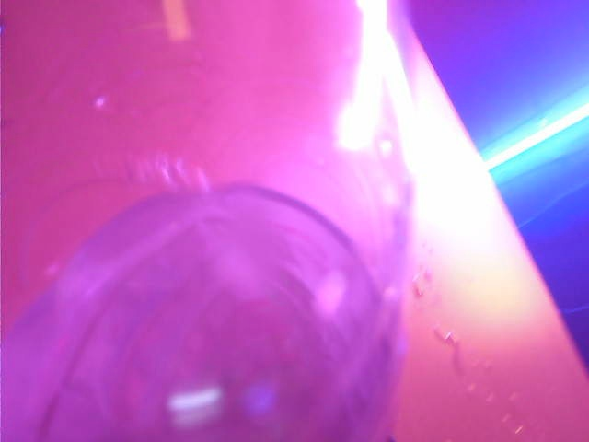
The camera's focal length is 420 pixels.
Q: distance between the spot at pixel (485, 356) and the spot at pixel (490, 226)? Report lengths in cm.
about 16.1 centimeters
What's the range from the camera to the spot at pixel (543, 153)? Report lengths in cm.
about 149.8 centimeters
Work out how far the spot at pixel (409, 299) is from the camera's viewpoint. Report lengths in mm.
about 328 millimeters
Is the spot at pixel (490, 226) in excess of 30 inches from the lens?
no
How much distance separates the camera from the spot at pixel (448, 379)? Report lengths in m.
about 0.317 meters
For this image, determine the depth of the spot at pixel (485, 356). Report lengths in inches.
about 14.1 inches
